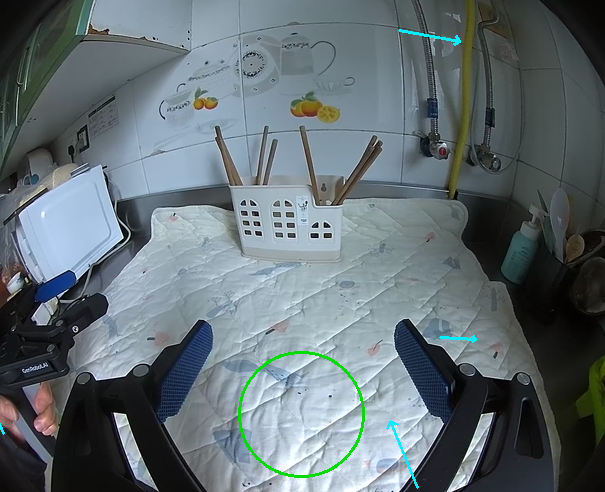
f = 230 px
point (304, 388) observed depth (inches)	8.7
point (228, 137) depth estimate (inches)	17.6
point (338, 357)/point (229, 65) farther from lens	point (229, 65)
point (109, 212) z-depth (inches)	19.1
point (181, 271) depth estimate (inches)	16.2
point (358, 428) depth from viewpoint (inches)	6.9
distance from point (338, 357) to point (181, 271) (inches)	13.1
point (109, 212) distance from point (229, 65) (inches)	19.9
